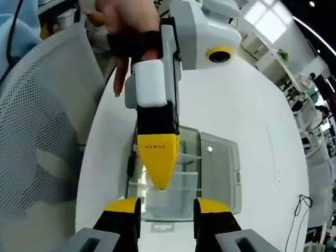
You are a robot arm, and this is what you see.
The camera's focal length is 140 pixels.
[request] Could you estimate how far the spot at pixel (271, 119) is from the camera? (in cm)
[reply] 51.6 centimetres
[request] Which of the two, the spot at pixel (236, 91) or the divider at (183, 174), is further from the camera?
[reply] The spot at pixel (236, 91)
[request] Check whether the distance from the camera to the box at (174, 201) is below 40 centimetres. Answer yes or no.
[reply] Yes
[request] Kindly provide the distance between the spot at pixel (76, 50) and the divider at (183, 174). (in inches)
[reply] 11.9 inches
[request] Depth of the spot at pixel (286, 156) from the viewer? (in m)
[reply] 0.453 metres
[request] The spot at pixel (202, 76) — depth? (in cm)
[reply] 42.2 centimetres
